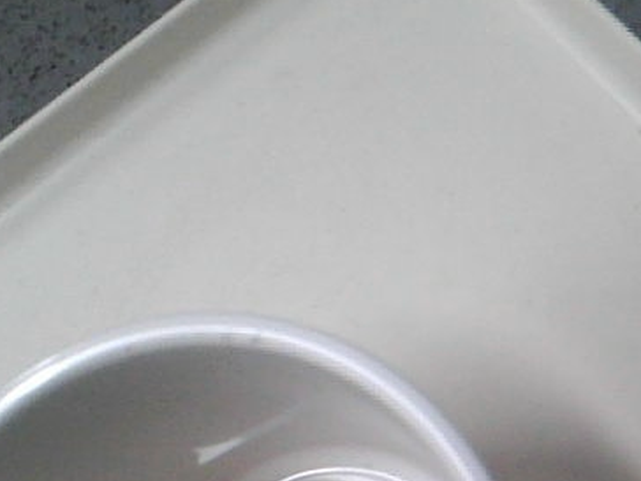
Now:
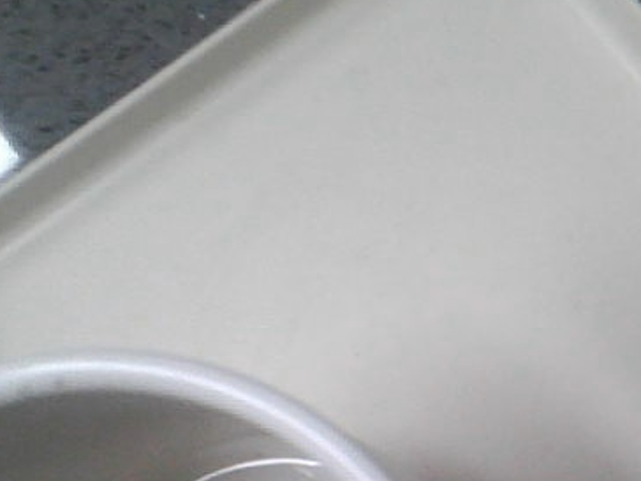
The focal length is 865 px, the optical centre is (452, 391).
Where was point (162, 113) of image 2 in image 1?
[77, 129]
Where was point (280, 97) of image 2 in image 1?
[204, 105]
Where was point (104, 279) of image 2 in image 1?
[19, 308]
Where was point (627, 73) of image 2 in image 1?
[570, 55]
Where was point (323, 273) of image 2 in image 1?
[257, 286]
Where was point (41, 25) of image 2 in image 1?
out of view
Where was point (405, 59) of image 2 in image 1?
[335, 57]
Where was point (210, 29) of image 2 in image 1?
[128, 41]
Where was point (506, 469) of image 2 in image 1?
out of view
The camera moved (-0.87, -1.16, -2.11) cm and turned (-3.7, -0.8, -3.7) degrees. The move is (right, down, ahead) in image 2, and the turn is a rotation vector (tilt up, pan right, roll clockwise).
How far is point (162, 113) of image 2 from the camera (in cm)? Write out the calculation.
In image 1: (77, 129)
Lens distortion: small
With the camera's turn undone = (77, 129) rotated by (3.7, 0.8, 3.7) degrees = (103, 45)
Disparity in y = 45 - 113 = -68 px
Pixels from centre = 45 - 391 = -346 px
Depth = (focal length * move down - pixels from centre * move ahead) / disparity = (865 * (-1.16) - (-346) * (-2.11)) / (-68) = (-1003.4 - 730.06) / (-68) = -1733.46 / (-68) = 25.5 cm
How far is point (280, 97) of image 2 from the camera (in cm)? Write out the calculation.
In image 1: (204, 105)
Lens distortion: small
With the camera's turn undone = (204, 105) rotated by (3.7, 0.8, 3.7) degrees = (232, 27)
Disparity in y = 27 - 97 = -70 px
Pixels from centre = 27 - 391 = -364 px
Depth = (focal length * move down - pixels from centre * move ahead) / disparity = (865 * (-1.16) - (-364) * (-2.11)) / (-70) = (-1003.4 - 768.04) / (-70) = -1771.44 / (-70) = 25.3 cm
